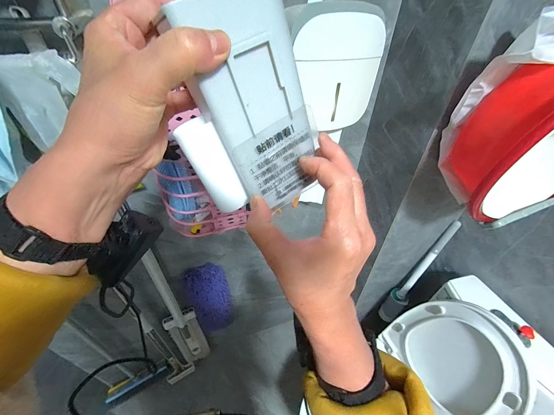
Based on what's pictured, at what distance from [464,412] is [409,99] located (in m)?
0.892

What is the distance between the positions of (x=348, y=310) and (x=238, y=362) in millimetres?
1348

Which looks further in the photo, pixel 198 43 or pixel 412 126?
pixel 412 126

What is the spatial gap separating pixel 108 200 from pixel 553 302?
1.031 meters

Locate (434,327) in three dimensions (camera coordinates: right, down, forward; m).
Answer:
(0.505, 0.384, 0.798)

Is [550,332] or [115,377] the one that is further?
[115,377]

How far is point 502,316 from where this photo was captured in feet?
2.358

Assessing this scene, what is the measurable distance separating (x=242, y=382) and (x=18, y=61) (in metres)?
1.450

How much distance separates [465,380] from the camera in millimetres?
722

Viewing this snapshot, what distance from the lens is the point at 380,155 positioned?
730mm

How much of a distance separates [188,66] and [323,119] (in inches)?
17.78

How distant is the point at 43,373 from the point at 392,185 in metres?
1.320

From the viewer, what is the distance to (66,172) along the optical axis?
0.151 meters

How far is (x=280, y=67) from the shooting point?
0.167 metres

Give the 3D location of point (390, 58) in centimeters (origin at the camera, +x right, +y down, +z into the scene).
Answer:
(28.4, -37.2, 62.3)

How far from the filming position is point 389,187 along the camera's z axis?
72.0cm

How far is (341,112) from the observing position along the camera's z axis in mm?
546

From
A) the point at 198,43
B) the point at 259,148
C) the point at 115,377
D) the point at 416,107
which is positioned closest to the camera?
the point at 198,43

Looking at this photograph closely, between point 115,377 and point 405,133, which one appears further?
point 115,377

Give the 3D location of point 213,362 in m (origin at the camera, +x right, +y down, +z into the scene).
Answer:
(-0.331, 0.806, 1.294)

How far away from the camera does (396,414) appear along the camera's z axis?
20.9 centimetres

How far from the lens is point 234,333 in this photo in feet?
4.430

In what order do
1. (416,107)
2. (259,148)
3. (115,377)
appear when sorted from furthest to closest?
(115,377) > (416,107) > (259,148)
